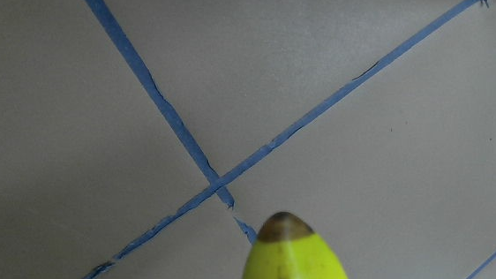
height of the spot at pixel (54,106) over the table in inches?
0.0 inches

